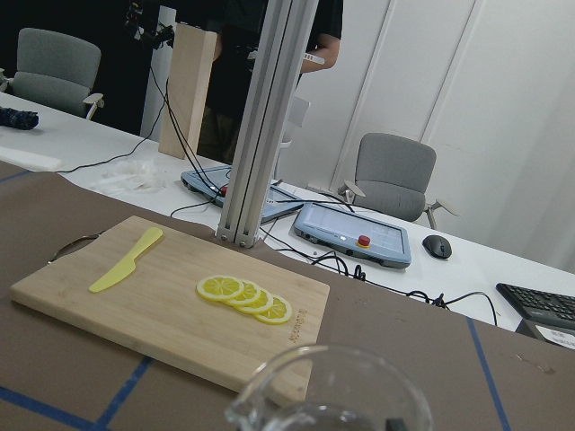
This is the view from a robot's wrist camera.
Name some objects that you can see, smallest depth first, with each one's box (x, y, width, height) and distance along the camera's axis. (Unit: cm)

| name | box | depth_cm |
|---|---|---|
| wooden cutting board | [11, 216, 318, 175] | 46.9 |
| yellow lemon slice | [234, 287, 39, 27] | 52.2 |
| yellow lemon slice | [254, 295, 38, 29] | 52.2 |
| yellow plastic knife | [89, 227, 75, 66] | 52.5 |
| yellow lemon slice | [197, 276, 47, 26] | 52.6 |
| yellow lemon slice | [226, 280, 35, 26] | 52.9 |
| aluminum profile post | [217, 0, 101, 247] | 55.8 |
| black keyboard | [496, 283, 79, 47] | 99.0 |
| black computer mouse | [422, 235, 30, 24] | 115.1 |
| wooden block | [159, 23, 58, 135] | 122.0 |
| gray office chair | [338, 133, 118, 96] | 215.3 |
| gray office chair | [9, 28, 94, 91] | 242.9 |

